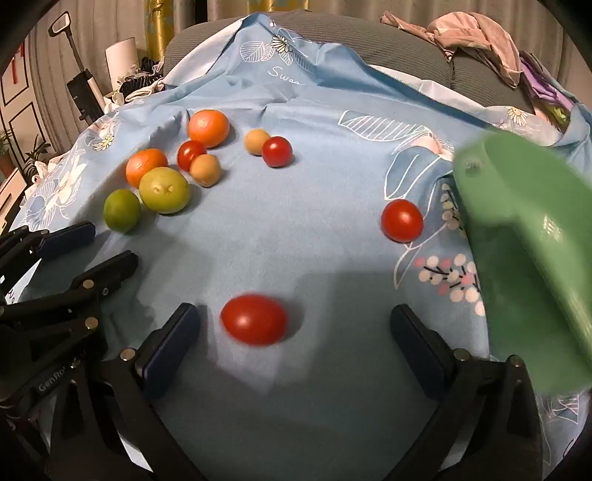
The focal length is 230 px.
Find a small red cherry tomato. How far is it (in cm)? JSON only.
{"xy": [254, 319], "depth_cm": 9.0}
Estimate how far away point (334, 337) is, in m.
0.107
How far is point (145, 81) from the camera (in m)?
0.420
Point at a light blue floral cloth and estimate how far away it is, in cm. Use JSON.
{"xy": [296, 230], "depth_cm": 15.0}
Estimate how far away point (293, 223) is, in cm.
15.4
